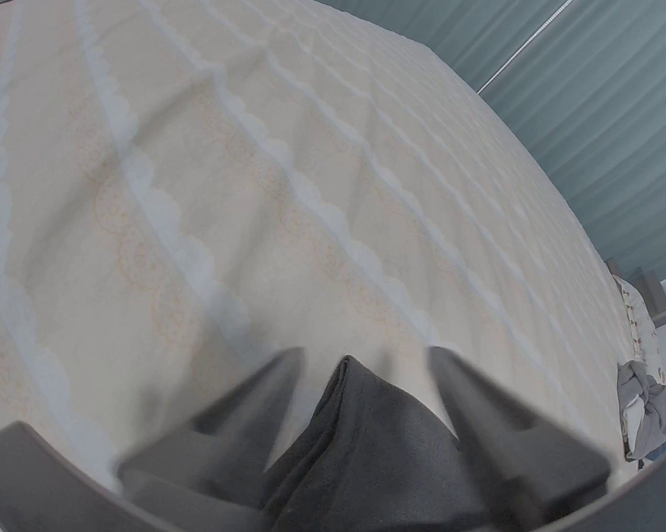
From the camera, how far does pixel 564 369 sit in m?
0.20

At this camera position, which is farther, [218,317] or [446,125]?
[446,125]

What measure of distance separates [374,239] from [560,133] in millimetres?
1386

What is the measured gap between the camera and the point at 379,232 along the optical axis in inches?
6.32

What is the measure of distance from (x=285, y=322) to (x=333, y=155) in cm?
12.1

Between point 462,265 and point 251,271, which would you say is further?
point 462,265

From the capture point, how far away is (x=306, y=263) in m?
0.13

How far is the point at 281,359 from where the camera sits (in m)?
0.11

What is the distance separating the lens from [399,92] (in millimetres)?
292

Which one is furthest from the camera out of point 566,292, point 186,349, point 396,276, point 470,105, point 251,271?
point 470,105

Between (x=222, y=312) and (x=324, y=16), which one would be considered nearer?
(x=222, y=312)

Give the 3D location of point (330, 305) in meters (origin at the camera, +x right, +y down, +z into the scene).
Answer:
(-0.001, 0.020, 0.126)

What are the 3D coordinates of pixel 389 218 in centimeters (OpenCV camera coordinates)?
(3.9, -3.3, 17.0)

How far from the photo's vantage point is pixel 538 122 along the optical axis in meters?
0.84

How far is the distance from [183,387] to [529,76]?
149.2 centimetres

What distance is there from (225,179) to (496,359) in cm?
22.1

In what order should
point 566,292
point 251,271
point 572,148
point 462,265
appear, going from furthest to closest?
1. point 572,148
2. point 566,292
3. point 462,265
4. point 251,271

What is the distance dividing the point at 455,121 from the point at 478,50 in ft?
3.41

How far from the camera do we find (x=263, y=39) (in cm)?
20.2

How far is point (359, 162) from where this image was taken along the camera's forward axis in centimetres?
18.0

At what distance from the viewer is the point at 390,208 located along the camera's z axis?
0.17 meters

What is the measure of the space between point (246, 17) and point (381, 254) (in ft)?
1.12

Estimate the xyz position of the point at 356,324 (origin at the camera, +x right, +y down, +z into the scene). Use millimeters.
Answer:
(12, 30, 128)
